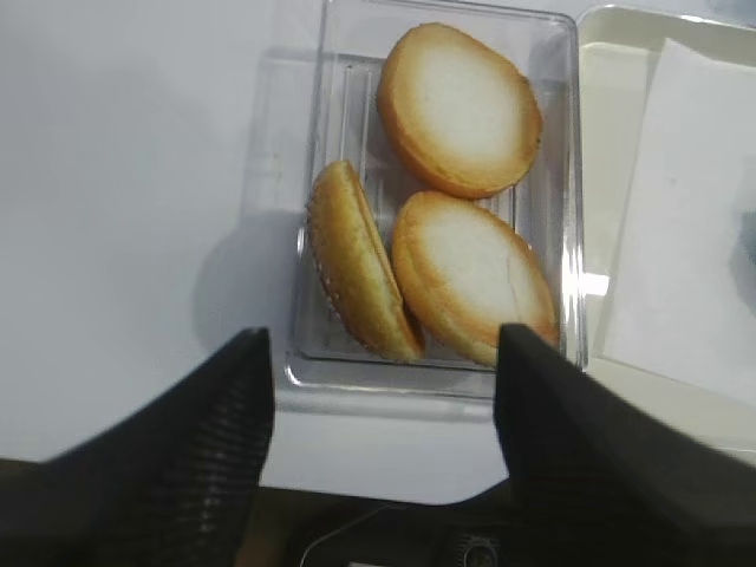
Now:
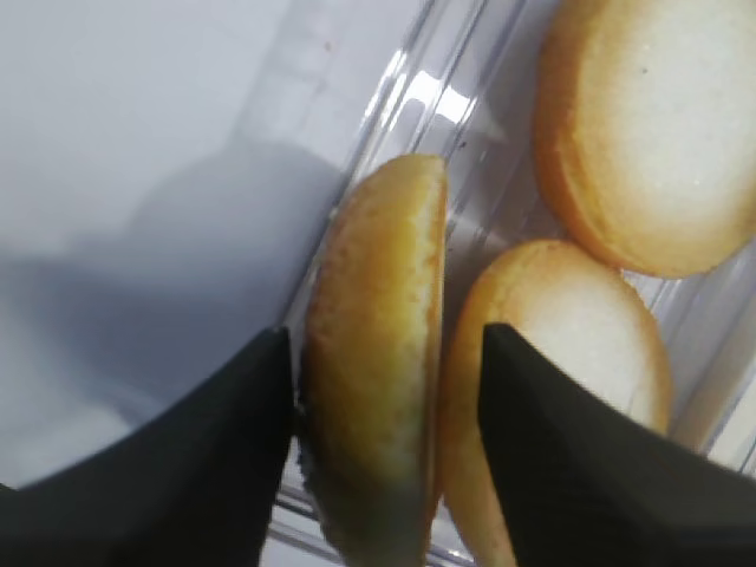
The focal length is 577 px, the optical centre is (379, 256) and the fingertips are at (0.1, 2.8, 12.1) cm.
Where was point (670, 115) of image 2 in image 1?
[451, 113]
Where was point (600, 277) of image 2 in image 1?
[460, 203]
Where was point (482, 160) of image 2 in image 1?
[382, 182]
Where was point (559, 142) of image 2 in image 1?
[400, 140]
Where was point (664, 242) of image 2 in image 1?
[481, 172]
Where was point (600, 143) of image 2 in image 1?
[420, 133]
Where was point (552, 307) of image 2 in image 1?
[437, 218]
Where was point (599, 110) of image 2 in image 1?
[412, 119]
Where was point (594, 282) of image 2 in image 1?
[456, 204]
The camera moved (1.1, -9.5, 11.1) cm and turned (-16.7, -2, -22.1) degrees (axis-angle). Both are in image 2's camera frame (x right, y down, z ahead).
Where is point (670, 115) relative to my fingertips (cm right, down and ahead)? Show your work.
In image 1: (451, 113)
Lens distortion: small
Corrected for the turn = (451, 113) rotated by (16.7, 2, 22.1) degrees = (570, -33)
Disparity in y = -33 - 115 = -148 px
Pixels from centre = -33 - 256 = -289 px
Depth = (focal length · move down - pixels from centre · move ahead) / disparity = (577 · (-9.5) - (-289) · 11.1) / (-148) = (-5481.5 - (-3207.9)) / (-148) = -2273.6 / (-148) = 15.4 cm
Right of the camera = (x - centre x) · depth / focal length = (670 - 379) · 15.4 / 577 = 7.8 cm
Down from the camera = (y - centre y) · depth / focal length = (115 - 256) · 15.4 / 577 = -3.8 cm
Offset = (right, down, depth) - fingertips = (7.8, -3.8, 15.4) - (0.1, 2.8, 12.1) = (7.7, -6.6, 3.3) cm
Between the fingers? no
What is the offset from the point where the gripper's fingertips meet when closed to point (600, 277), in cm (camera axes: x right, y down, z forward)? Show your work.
In image 1: (460, 203)
Lens distortion: small
Corrected for the turn = (460, 203) rotated by (16.7, 2, 22.1) degrees = (535, 69)
Disparity in y = 69 - 277 = -208 px
Pixels from centre = 69 - 256 = -187 px
Depth = (focal length · move down - pixels from centre · move ahead) / disparity = (577 · (-9.5) - (-187) · 11.1) / (-208) = (-5481.5 - (-2075.7)) / (-208) = -3405.8 / (-208) = 16.4 cm
Right of the camera = (x - centre x) · depth / focal length = (600 - 379) · 16.4 / 577 = 6.3 cm
Down from the camera = (y - centre y) · depth / focal length = (277 - 256) · 16.4 / 577 = 0.6 cm
Offset = (right, down, depth) - fingertips = (6.3, 0.6, 16.4) - (0.1, 2.8, 12.1) = (6.2, -2.2, 4.3) cm
Between the fingers? no
